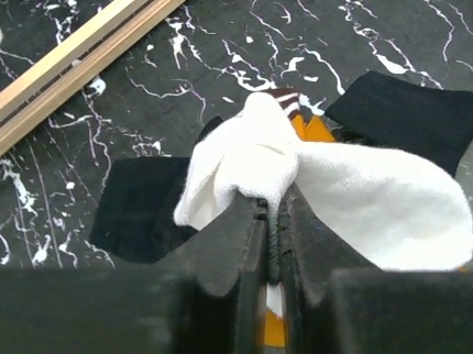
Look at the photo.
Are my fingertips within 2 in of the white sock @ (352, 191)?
Yes
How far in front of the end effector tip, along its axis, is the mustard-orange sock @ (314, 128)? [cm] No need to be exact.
12 cm
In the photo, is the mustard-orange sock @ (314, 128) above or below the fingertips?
Above
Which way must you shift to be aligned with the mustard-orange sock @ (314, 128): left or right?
Right
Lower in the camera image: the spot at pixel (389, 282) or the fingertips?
The spot at pixel (389, 282)
